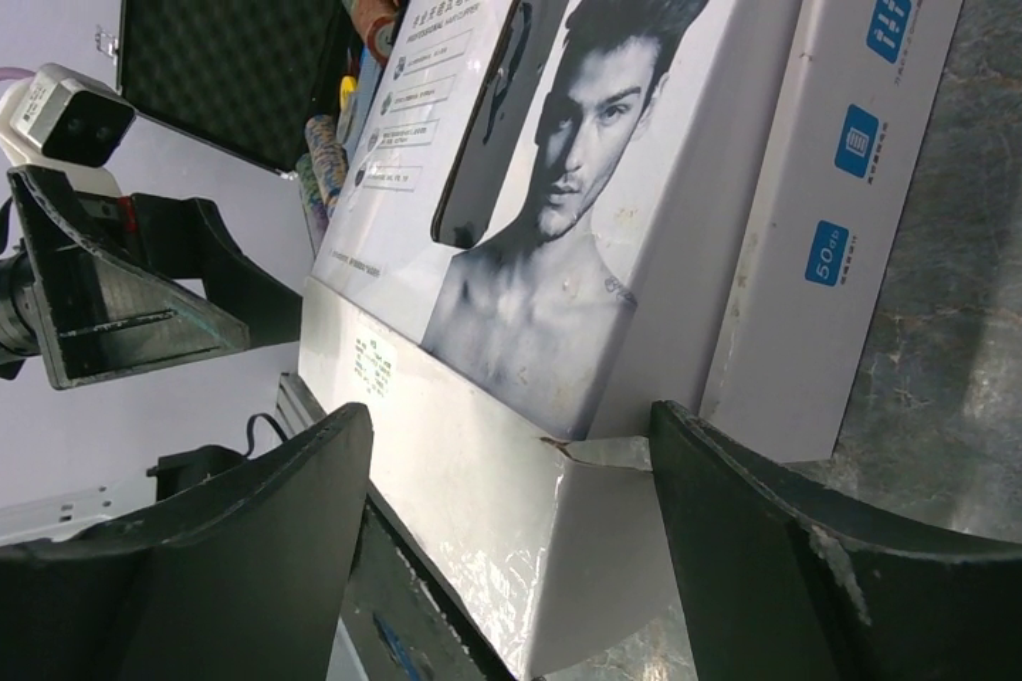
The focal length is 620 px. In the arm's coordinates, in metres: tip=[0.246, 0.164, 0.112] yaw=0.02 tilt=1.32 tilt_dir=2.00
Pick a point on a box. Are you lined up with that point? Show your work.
Box: at (870, 43)
Going straight down, the gripper lands at: (513, 413)
Gap right in the image ≈ 0.063 m
Gap up in the image ≈ 0.091 m
Image right, in the arm's axes = (cos(yaw), sin(yaw)) = (cos(0.02), sin(0.02)) = (1.000, 0.020)
Image up, in the arm's axes = (-sin(yaw), cos(yaw)) = (-0.020, 1.000)
Move = gap right * image right + gap up * image up = 0.063 * (1.000, 0.020) + 0.091 * (-0.020, 1.000) = (0.061, 0.092) m
Target = tip + move = (0.246, 0.164) + (0.061, 0.092) = (0.307, 0.256) m
Distance to move = sqrt(0.061^2 + 0.092^2) = 0.110 m
Lined up (within 0.02 m)? 0.110 >= 0.02, so no
